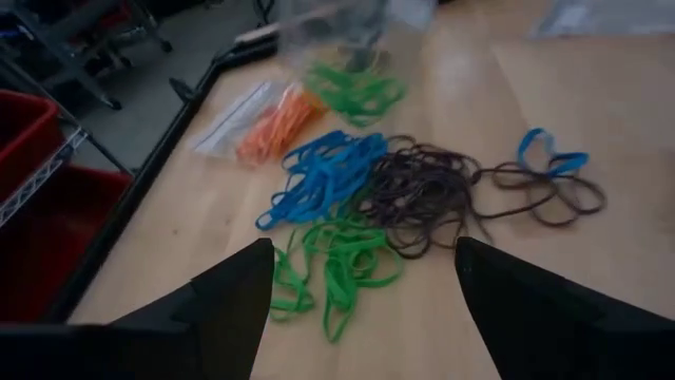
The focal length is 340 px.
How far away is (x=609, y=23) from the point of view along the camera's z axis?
374 mm

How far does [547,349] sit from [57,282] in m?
1.35

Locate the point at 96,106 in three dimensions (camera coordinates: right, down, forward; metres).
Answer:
(-2.303, -0.822, 3.197)

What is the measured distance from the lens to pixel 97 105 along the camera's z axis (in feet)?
10.52

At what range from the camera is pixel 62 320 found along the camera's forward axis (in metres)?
0.35

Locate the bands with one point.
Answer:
(338,268)

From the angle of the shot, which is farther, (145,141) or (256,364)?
(145,141)

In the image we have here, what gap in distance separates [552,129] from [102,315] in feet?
1.52

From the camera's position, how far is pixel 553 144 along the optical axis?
295mm

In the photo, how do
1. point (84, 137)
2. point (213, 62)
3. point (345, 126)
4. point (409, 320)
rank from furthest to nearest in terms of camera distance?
point (84, 137) > point (213, 62) > point (345, 126) > point (409, 320)

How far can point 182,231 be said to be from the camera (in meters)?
0.38

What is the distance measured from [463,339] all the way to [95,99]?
12.801 ft

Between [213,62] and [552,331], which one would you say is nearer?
[552,331]

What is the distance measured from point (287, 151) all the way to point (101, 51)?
4335 mm

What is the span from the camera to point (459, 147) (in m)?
0.33

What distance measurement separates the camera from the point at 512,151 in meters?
0.30

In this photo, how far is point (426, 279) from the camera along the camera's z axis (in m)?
0.25

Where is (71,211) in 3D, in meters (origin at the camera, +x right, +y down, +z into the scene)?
(-0.929, 0.064, 1.168)
